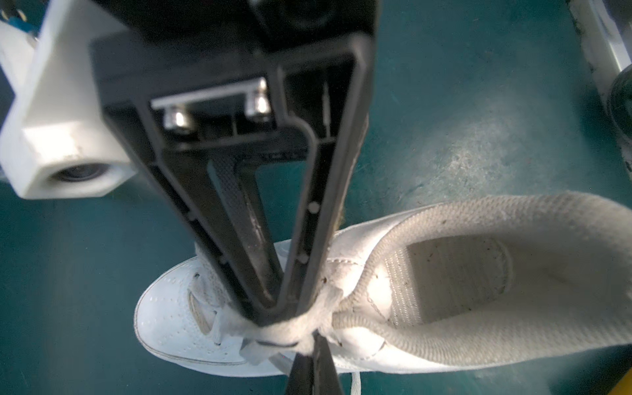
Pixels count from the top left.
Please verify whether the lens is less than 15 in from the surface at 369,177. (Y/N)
Y
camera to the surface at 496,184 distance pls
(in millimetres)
Roughly 178 mm
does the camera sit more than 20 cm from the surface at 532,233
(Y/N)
N
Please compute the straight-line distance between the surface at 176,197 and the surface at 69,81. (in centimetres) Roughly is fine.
Roughly 5 cm
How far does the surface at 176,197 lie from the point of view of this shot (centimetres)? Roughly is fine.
Roughly 6 cm
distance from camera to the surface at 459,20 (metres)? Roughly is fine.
Roughly 0.20 m
